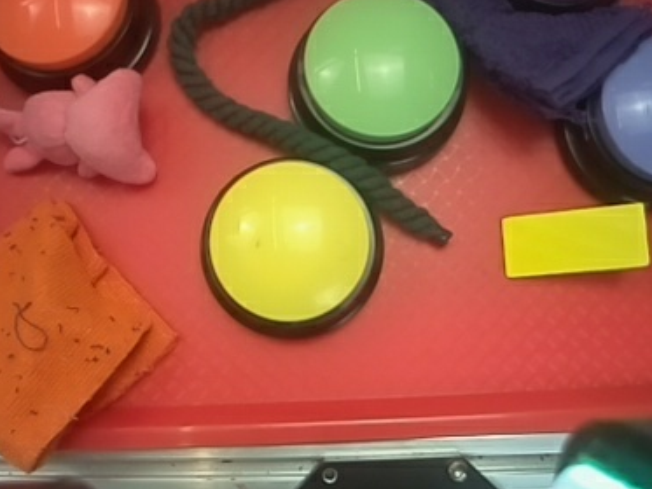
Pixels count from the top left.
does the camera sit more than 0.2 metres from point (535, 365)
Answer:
yes
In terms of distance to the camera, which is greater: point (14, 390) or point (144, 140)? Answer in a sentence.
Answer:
Point (144, 140) is further away.
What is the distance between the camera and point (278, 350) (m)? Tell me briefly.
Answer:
Somewhere near 0.278 metres.
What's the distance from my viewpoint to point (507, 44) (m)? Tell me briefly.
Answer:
Approximately 0.269 metres.
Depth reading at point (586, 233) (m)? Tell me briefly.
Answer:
0.272 metres, roughly.
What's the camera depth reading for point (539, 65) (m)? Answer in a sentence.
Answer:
Its depth is about 0.265 metres.
